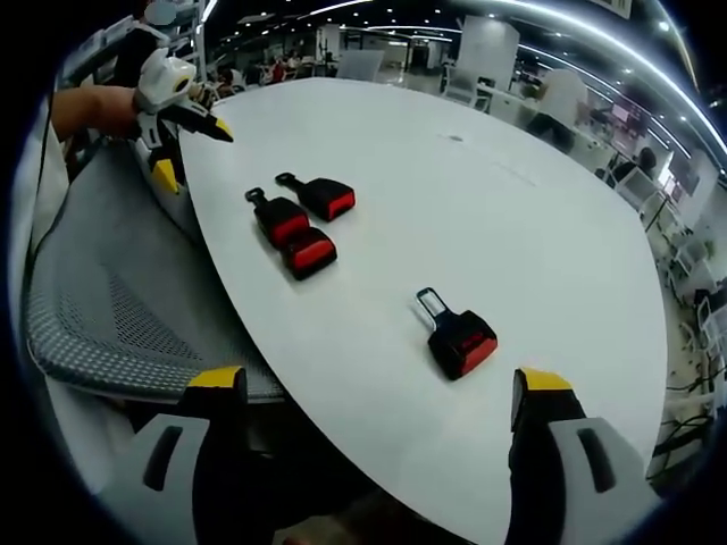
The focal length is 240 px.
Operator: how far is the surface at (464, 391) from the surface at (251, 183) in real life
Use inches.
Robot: 16.8 inches
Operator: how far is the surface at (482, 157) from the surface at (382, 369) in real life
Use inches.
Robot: 21.8 inches
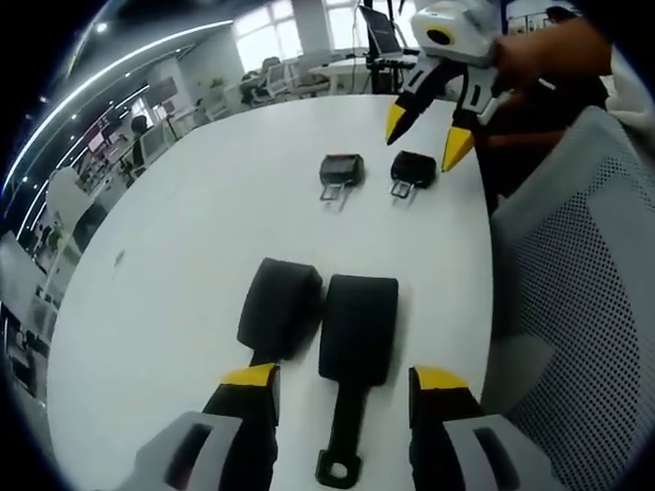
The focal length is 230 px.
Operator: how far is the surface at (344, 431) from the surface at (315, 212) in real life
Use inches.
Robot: 8.1 inches
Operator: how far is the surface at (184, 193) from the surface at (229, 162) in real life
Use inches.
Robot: 4.1 inches
